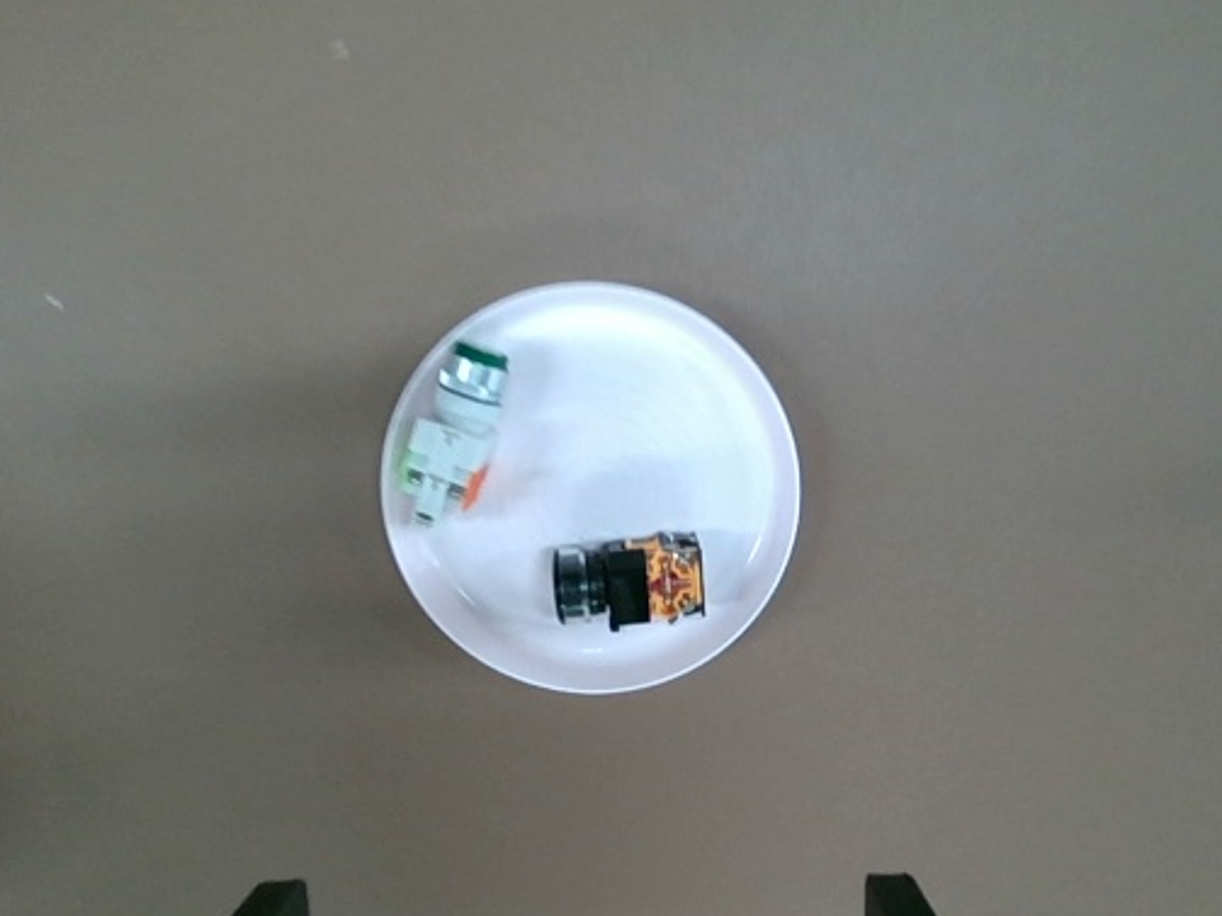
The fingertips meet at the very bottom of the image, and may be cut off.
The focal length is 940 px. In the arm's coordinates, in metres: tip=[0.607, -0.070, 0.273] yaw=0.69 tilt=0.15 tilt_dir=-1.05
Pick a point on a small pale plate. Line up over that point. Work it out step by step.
Small pale plate: pixel (647, 426)
Where the gripper would land: (634, 522)
Error right in the image ≈ 0.007 m
Error up in the image ≈ 0.045 m
Image right, in the arm's axes = (cos(yaw), sin(yaw)) = (cos(0.69), sin(0.69)) = (0.771, 0.637)
Image up, in the arm's axes = (-sin(yaw), cos(yaw)) = (-0.637, 0.771)
Move = error right × image right + error up × image up = 0.007 × (0.771, 0.637) + 0.045 × (-0.637, 0.771) = (-0.023, 0.039) m
Target = tip + move = (0.607, -0.070) + (-0.023, 0.039) = (0.584, -0.031) m
Length of the move = √((-0.023)² + 0.039²) = 0.045 m
Lined up before the move (within 0.02 m)? 0.045 ≥ 0.02, so no
